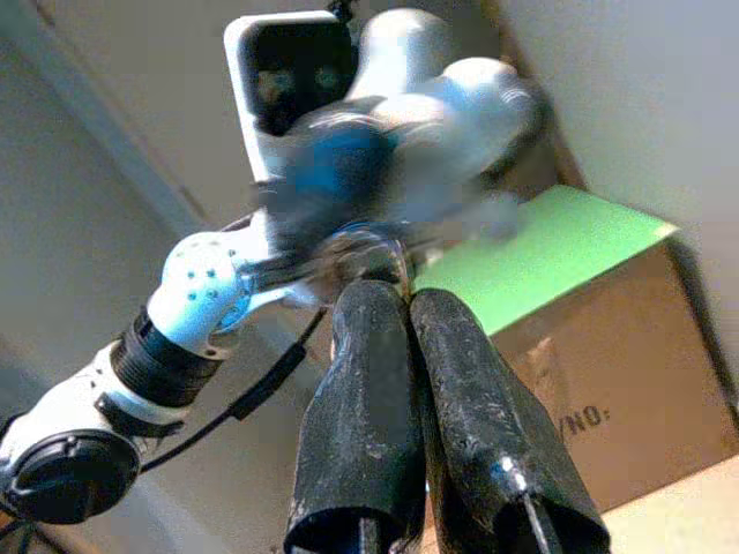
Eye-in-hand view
Judging by eye, the point at (626, 481) is 83.7 cm from the camera.
The distance from the camera to the point at (704, 479) is 85.5 cm.
Judging by eye, the point at (490, 351) is 7.1 cm from the camera.
From the lens, the point at (241, 224) is about 25.7 cm away.
The distance between the lens and the point at (129, 474) is 26.7 cm.
Between the point at (626, 481) and the point at (189, 274), the distance is 90.3 cm.
